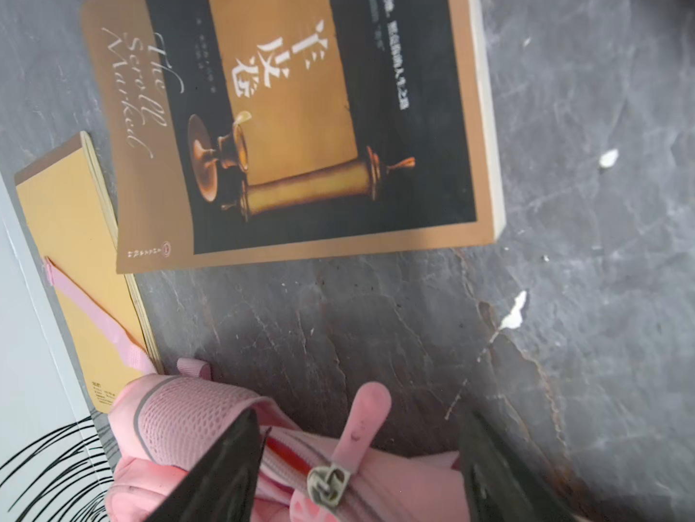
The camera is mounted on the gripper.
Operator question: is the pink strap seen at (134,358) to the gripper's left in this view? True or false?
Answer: True
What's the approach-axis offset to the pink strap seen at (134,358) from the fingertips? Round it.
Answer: Around 0.15 m forward.
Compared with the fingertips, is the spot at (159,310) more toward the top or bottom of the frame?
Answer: The spot at (159,310) is nearer the top of the frame than the fingertips.
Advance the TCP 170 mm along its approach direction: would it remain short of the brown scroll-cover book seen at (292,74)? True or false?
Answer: False
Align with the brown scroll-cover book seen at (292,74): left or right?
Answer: The answer is left.
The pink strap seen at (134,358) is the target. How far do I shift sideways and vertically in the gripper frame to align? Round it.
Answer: To line the gripper up with the pink strap seen at (134,358) in its own frame, it should move 0.19 m left and 0.12 m down.
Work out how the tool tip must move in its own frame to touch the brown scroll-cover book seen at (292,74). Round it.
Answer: You'd move 0.02 m left, 0.08 m up and 0.07 m forward.
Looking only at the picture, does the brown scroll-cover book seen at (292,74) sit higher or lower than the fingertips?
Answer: The brown scroll-cover book seen at (292,74) is higher in the picture.
